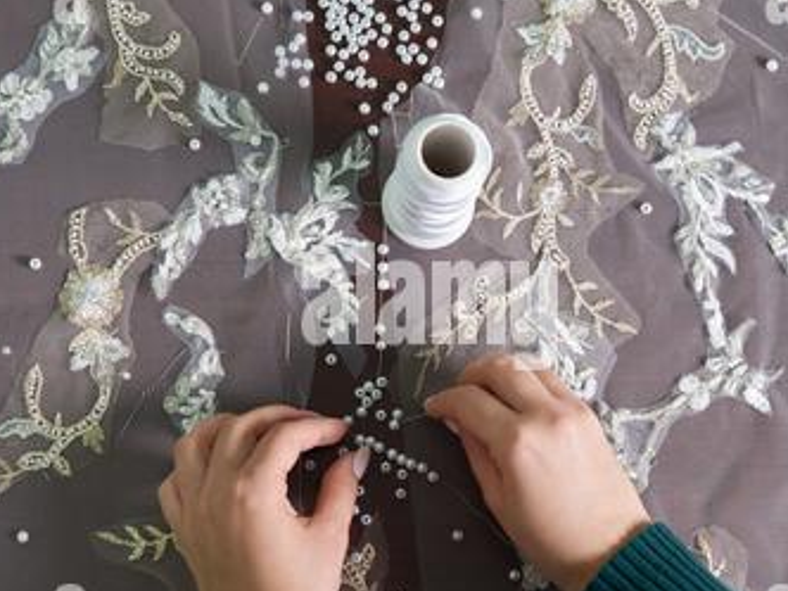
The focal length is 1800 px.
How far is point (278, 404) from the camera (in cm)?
97.0
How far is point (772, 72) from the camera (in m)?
1.033
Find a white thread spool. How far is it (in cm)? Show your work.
Pixel: (437, 181)
Opposite edges: (411, 243), (464, 117)
Size in pixels = √((464 - 411)² + (243 - 117)²) = 137 px
Actual size ≈ 7.0 cm
Depth = focal length × actual size / size in pixels = 1800 × 7.0 / 137 = 92.0 cm
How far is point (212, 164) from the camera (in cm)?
99.7
